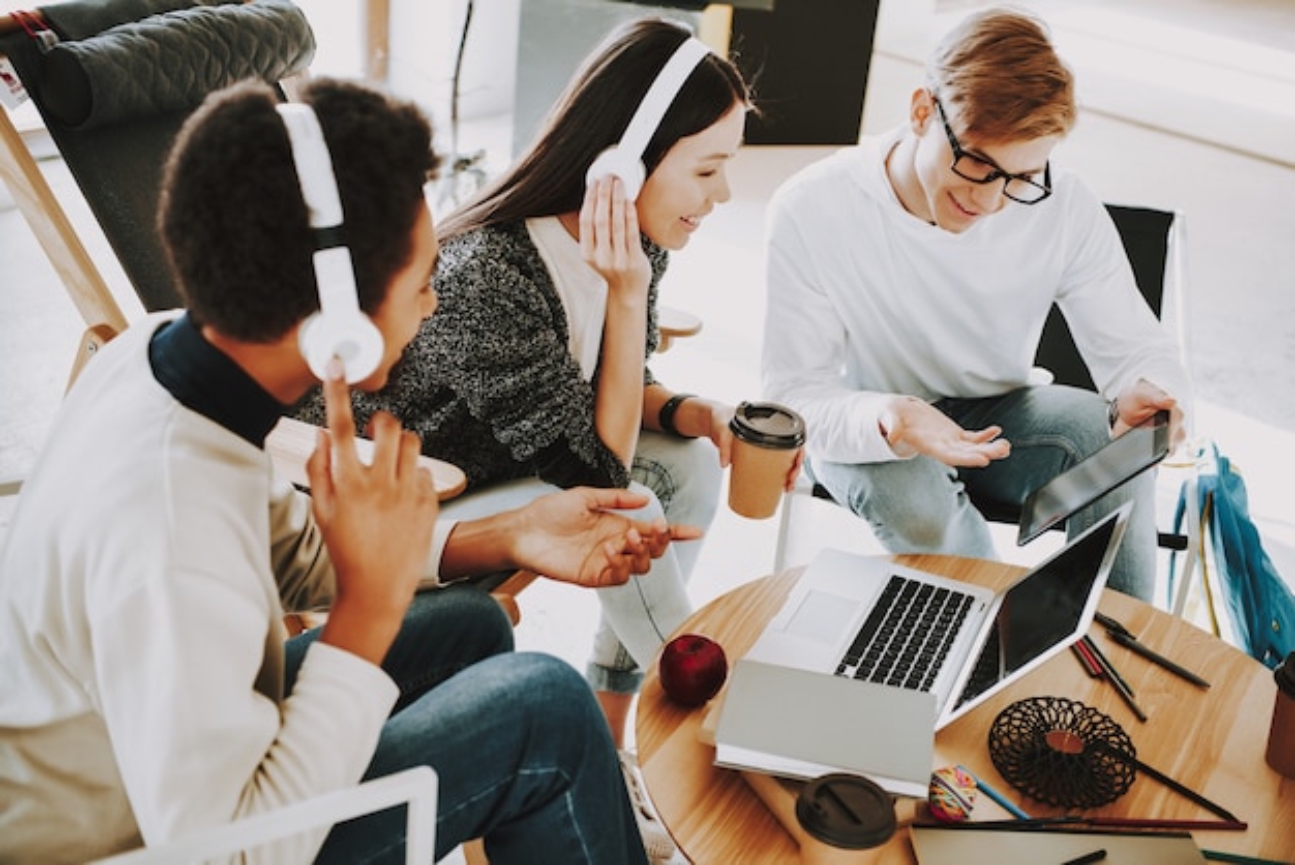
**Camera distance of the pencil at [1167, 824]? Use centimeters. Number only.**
157.0

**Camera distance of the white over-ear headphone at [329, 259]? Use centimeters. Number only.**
136.0

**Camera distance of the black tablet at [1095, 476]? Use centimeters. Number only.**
189.2

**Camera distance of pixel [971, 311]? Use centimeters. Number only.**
215.8

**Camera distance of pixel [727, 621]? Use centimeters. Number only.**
179.6

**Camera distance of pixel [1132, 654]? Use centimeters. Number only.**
178.5

